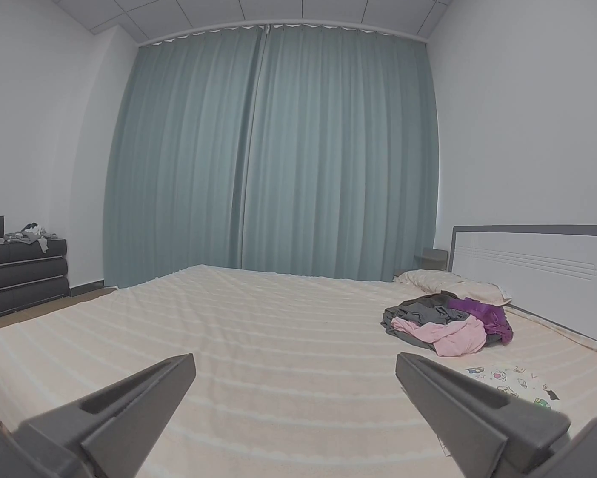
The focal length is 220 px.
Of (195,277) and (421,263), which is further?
(421,263)

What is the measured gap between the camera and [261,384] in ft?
1.299

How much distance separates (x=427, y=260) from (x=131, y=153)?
9.928ft

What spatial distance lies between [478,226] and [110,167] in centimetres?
334.5

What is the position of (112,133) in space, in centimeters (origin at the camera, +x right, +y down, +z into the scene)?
(-199.8, -117.3, 180.9)

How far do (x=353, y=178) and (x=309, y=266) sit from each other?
832 millimetres

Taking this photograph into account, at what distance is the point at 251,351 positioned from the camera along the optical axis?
0.524 m

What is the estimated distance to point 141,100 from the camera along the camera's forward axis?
1833mm

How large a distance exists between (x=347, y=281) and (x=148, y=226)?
6.081 ft

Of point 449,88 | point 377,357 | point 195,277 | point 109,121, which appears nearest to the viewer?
point 377,357

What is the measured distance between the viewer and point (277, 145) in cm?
182.1

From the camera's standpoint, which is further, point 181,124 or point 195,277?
point 181,124

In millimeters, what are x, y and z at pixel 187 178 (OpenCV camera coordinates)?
(-1001, -550, 1830)

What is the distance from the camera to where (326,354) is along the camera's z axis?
0.534 metres

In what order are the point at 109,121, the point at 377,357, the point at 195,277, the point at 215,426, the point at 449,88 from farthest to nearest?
the point at 109,121 → the point at 449,88 → the point at 195,277 → the point at 377,357 → the point at 215,426

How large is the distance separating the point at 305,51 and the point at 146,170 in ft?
6.384

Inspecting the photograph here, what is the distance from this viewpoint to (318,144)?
5.958 ft

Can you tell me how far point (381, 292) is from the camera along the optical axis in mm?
1208

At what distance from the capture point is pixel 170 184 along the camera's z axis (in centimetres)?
183.8

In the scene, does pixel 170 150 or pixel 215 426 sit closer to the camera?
pixel 215 426

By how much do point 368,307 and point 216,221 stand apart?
1.432m

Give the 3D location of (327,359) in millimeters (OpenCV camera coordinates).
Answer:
(75, 304, 512)

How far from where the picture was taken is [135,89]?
183.4 cm
